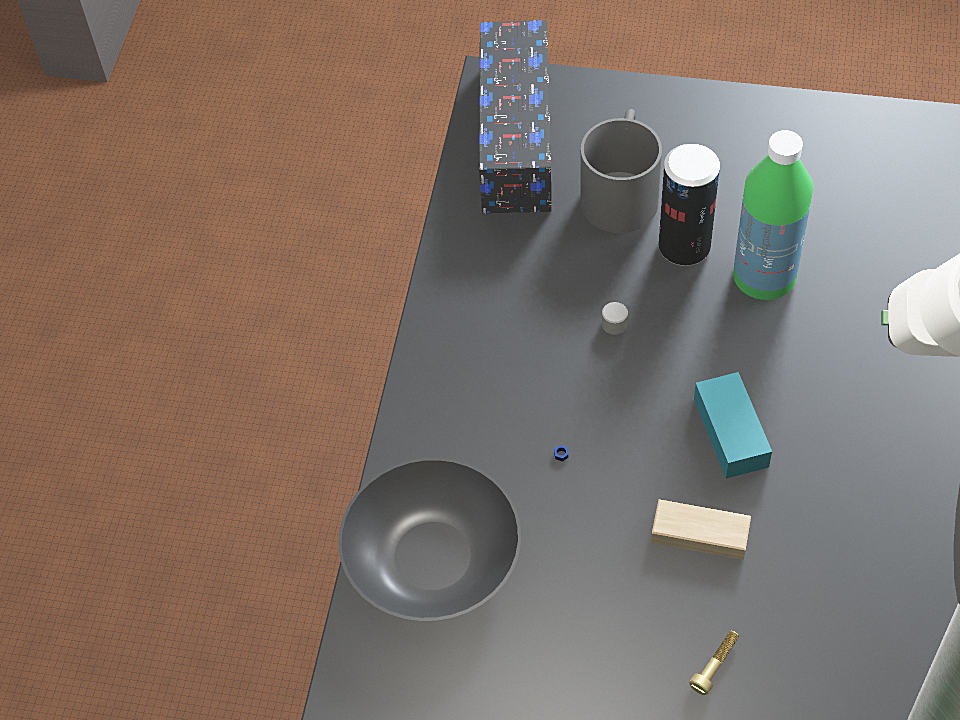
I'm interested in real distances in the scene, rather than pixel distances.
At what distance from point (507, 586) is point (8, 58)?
199.9 centimetres

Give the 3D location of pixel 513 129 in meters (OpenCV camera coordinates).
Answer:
(0.034, -0.236, 1.718)

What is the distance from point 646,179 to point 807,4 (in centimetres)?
157.8

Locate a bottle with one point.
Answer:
(773,220)

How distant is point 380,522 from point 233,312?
129.7 centimetres

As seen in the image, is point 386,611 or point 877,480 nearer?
point 386,611

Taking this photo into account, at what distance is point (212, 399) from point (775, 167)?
4.475 ft

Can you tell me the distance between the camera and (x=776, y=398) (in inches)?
63.38

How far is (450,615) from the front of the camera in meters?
1.455

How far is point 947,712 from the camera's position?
88.8 cm

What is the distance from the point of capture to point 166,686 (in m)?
2.415

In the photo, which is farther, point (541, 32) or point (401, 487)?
point (541, 32)

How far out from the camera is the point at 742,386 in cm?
158.4

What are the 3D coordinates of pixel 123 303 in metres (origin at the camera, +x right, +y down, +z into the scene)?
(-0.595, -0.094, 2.797)

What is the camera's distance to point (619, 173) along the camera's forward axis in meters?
1.768

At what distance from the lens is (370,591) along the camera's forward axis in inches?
58.57

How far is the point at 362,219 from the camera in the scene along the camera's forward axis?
287.3 cm

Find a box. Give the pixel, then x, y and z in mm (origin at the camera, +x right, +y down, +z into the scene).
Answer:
(514, 117), at (36, -250, 1727)

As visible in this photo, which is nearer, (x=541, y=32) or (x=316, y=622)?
(x=541, y=32)
